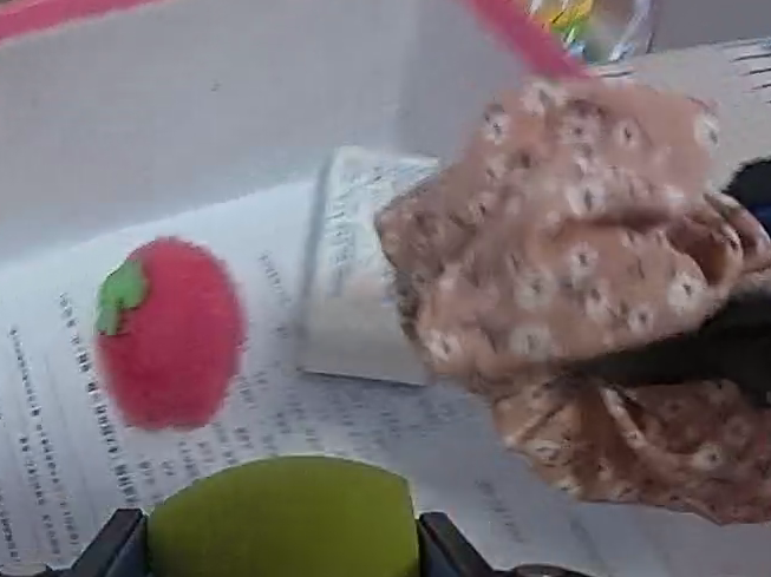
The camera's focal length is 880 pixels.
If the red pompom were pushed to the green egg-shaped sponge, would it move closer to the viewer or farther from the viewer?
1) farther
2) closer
2) closer
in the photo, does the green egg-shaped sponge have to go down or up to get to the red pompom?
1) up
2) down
1) up
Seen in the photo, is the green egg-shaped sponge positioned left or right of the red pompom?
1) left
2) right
2) right
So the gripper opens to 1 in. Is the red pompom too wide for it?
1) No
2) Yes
2) Yes
